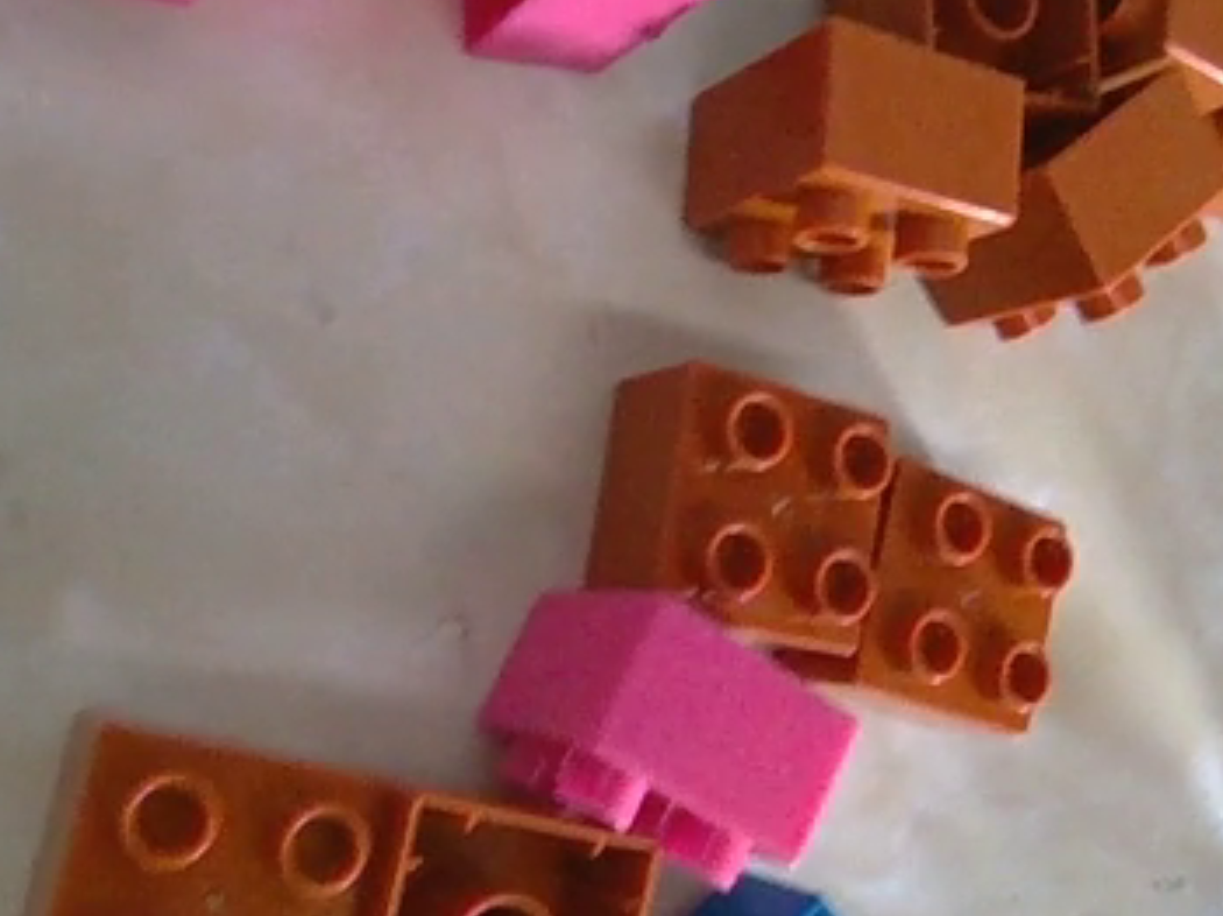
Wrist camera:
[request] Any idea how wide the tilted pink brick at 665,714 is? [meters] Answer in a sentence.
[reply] The tilted pink brick at 665,714 has a width of 0.025 meters.
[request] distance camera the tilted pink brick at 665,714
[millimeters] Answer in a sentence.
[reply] The tilted pink brick at 665,714 appears at a camera distance of 151 millimeters.
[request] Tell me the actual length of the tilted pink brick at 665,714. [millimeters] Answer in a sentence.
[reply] In the real world, the longest dimension of the tilted pink brick at 665,714 is about 43 millimeters.
